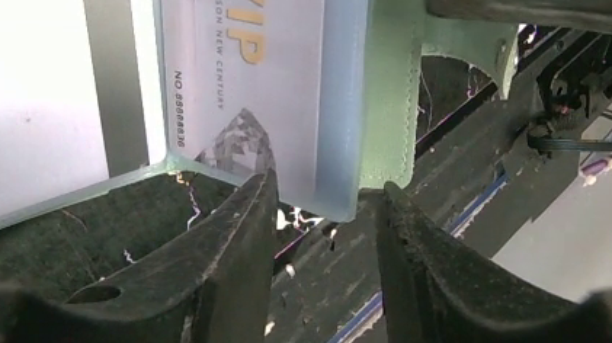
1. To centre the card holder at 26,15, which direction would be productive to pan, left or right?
left
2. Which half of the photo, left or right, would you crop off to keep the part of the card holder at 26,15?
right
